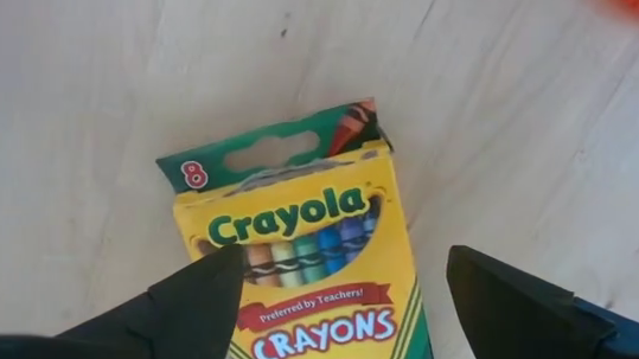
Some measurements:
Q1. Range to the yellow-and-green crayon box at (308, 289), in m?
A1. The yellow-and-green crayon box at (308, 289) sits about 0.115 meters away.

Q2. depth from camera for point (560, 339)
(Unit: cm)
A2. Somewhere near 6.5 centimeters.

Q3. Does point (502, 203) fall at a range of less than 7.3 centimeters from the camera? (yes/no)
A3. no

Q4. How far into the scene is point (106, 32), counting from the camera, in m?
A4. I'd say 0.115 meters.

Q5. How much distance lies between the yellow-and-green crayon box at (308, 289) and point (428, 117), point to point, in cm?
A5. About 6.7 centimeters apart.

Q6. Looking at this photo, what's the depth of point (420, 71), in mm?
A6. The camera is 123 millimeters from point (420, 71).

